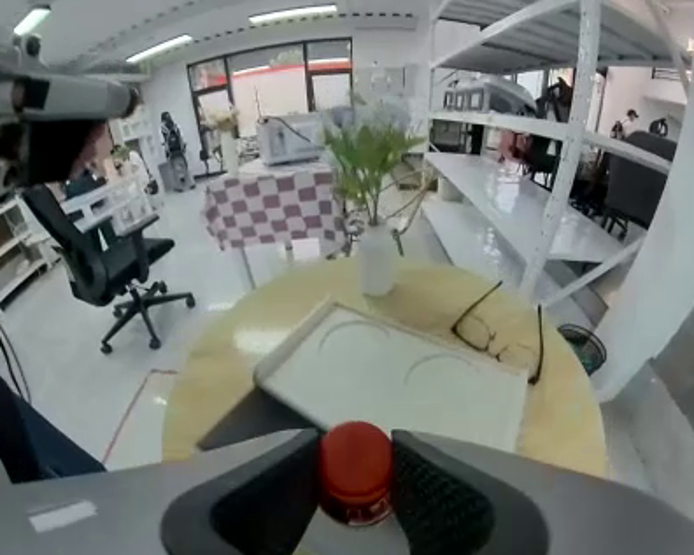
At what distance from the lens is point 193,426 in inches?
10.73

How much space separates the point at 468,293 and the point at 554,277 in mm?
1398

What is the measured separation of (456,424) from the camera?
191 millimetres

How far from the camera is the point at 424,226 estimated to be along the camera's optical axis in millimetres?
2481

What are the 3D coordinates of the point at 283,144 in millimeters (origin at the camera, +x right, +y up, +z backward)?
(-337, 703, -1310)

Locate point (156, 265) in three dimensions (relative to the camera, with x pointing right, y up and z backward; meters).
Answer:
(-1.769, 0.140, -2.181)

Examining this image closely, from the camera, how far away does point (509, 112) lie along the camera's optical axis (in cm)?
128.5

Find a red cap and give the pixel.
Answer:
[354,473]

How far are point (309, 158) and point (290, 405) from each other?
1.410m

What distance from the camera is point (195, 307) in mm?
1629

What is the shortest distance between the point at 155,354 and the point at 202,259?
1097 mm

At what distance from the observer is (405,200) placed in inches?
126.86

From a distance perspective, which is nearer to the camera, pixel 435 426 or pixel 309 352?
pixel 435 426

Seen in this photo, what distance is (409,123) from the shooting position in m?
0.328

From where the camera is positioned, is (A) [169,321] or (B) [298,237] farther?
(A) [169,321]

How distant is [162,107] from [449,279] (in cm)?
644.0

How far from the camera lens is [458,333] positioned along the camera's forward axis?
1.213 ft
